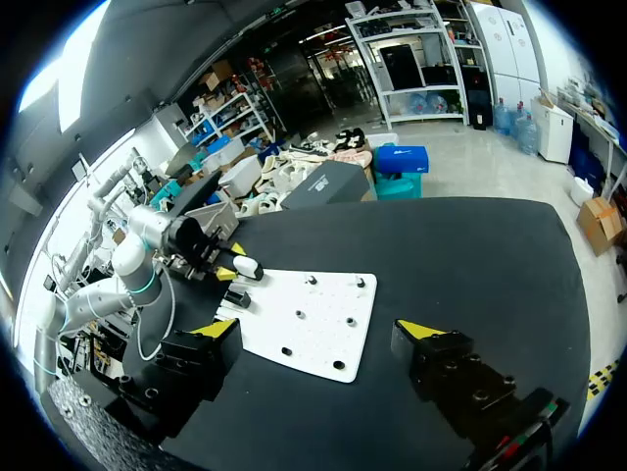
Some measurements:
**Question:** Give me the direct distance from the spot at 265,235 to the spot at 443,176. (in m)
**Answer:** around 1.71 m

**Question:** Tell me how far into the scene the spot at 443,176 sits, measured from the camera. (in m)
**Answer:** around 1.51 m

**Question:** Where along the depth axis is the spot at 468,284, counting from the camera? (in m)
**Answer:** around 0.23 m

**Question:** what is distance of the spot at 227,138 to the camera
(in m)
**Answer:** around 2.36 m

